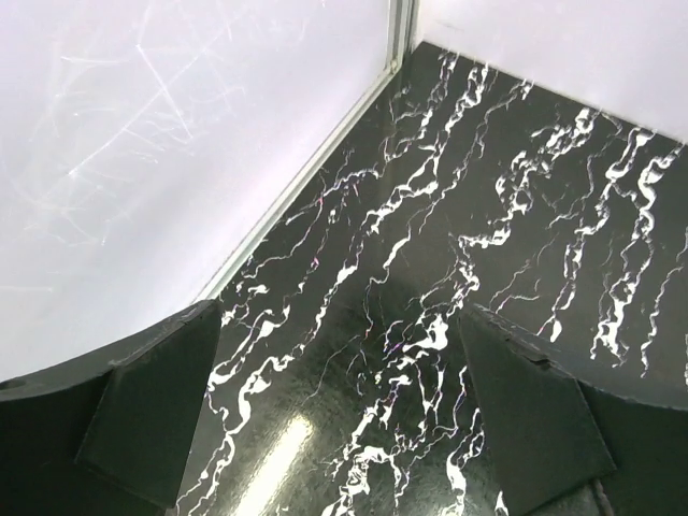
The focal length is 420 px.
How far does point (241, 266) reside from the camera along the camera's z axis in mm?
502

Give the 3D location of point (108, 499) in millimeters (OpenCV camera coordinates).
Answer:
(-50, 50, 87)

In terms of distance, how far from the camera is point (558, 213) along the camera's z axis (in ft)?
1.699

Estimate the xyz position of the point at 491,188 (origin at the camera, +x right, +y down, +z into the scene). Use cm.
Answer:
(18.8, -9.4, 53.7)

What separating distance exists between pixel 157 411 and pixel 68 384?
0.034 metres

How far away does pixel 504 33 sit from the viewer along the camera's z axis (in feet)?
1.896

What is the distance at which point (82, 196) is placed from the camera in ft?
1.051

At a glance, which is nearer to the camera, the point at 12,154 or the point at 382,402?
the point at 12,154

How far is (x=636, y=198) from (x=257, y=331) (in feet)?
1.623

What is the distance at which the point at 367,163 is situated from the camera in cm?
55.9

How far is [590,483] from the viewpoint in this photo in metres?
0.076

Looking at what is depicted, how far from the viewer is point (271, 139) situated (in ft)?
1.627

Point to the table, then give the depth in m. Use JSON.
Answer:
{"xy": [516, 215], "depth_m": 0.518}

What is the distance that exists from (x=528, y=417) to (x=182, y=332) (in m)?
0.095

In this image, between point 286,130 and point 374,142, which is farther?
point 374,142

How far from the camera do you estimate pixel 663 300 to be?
46.6cm

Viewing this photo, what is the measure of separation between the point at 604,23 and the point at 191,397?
0.610 m

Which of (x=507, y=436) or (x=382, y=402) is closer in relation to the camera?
(x=507, y=436)
